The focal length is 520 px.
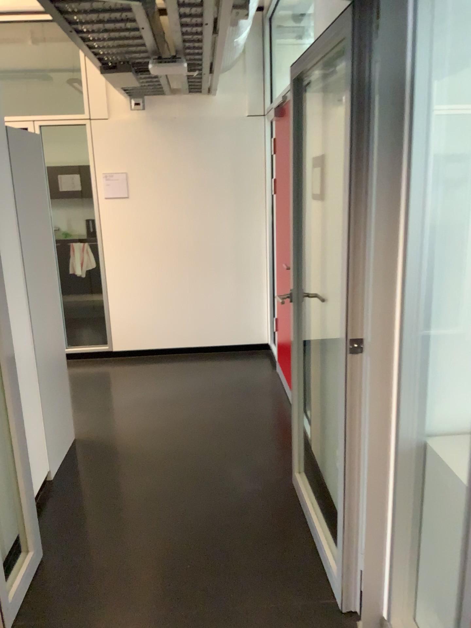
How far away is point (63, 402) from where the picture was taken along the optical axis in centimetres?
321

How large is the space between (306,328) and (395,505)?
1125 millimetres

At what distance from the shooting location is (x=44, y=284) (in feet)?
9.41

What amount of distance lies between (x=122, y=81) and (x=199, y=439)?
2.39 metres

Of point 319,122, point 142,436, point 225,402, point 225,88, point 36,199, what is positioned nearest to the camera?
point 319,122

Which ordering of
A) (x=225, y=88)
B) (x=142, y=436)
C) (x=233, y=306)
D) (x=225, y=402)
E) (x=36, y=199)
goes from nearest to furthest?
(x=36, y=199)
(x=142, y=436)
(x=225, y=402)
(x=225, y=88)
(x=233, y=306)

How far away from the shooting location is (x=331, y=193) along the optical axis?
2348mm

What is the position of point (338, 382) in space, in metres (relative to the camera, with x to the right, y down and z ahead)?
(0.48, 0.35, 2.41)

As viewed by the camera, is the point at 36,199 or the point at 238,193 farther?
the point at 238,193

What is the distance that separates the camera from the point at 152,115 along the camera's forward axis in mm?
4539

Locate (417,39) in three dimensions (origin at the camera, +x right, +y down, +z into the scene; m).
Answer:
(0.49, -0.72, 1.42)

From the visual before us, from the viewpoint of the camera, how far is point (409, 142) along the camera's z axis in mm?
1457

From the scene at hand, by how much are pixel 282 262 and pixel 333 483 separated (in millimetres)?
1932

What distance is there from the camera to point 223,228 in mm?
4805

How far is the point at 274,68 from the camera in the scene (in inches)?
177

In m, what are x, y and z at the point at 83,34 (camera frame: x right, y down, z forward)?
(-0.73, -1.31, 2.52)

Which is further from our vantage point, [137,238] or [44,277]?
[137,238]

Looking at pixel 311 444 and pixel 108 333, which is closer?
pixel 311 444

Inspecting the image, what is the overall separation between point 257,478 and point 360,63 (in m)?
2.13

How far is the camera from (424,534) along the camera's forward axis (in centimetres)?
166

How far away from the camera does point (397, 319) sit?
62.3 inches

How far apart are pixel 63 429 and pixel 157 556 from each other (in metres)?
1.17

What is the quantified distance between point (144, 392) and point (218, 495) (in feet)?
5.10
